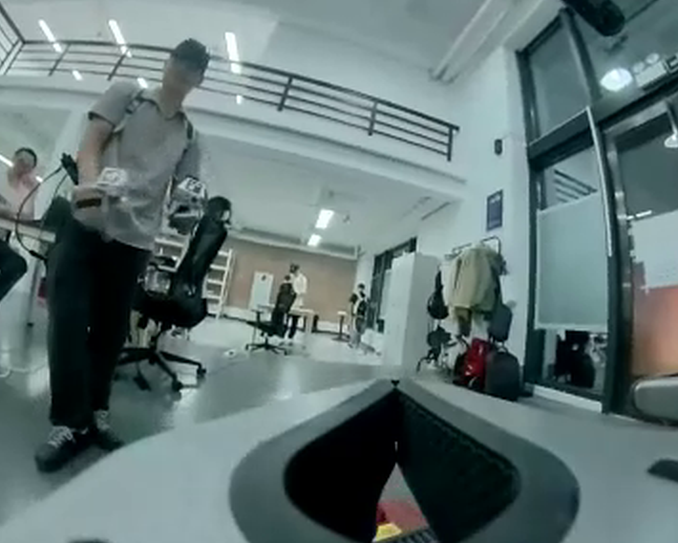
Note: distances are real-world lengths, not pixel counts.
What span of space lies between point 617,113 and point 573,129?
516mm

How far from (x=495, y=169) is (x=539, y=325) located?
77.79 inches

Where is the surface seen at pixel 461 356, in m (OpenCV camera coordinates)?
(1.234, 0.908, 2.769)

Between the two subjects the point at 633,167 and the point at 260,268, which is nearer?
the point at 633,167

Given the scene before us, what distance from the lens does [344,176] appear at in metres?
4.31

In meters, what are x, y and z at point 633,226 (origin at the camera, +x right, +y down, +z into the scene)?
(2.343, -0.305, 1.573)

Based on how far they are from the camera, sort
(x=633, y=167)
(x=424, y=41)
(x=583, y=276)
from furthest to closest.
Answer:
(x=424, y=41), (x=583, y=276), (x=633, y=167)

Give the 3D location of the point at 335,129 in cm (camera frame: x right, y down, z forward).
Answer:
(-9.2, -184.6, 349.6)

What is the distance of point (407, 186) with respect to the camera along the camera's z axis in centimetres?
380.5

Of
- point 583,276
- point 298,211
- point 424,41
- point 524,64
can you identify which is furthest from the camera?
point 298,211

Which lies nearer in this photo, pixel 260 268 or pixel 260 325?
pixel 260 325

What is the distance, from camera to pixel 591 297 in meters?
1.99

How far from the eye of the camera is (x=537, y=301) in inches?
104.38

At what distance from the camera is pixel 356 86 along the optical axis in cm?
399.7

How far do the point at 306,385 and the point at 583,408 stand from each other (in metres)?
2.35

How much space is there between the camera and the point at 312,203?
18.117ft

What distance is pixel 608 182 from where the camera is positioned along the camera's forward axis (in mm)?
1770

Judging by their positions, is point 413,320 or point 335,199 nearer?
point 413,320

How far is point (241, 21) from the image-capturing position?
4153mm

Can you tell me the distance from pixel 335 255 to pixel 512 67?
571.3 cm

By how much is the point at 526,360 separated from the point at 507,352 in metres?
0.51

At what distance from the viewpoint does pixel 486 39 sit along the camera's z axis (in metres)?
3.14

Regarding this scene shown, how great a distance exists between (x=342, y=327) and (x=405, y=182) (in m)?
4.45
